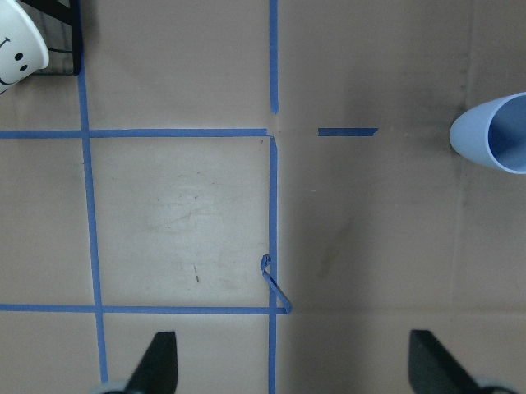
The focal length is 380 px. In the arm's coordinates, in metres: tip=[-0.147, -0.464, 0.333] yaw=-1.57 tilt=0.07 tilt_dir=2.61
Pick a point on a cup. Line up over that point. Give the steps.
Cup: pixel (501, 148)
Where the gripper would land: (283, 201)
Offset right in the image ≈ 0.256 m
Offset up in the image ≈ 0.067 m
Image right, in the arm's axes = (cos(yaw), sin(yaw)) = (cos(-1.57), sin(-1.57)) = (0.001, -1.000)
Image up, in the arm's axes = (-sin(yaw), cos(yaw)) = (1.000, 0.001)
Move = offset right × image right + offset up × image up = 0.256 × (0.001, -1.000) + 0.067 × (1.000, 0.001) = (0.067, -0.256) m
New position = tip + move = (-0.147, -0.464) + (0.067, -0.256) = (-0.080, -0.720) m
Distance to move = √(0.067² + (-0.256)²) = 0.265 m
Already lined up (within 0.02 m)? 0.265 ≥ 0.02, so no
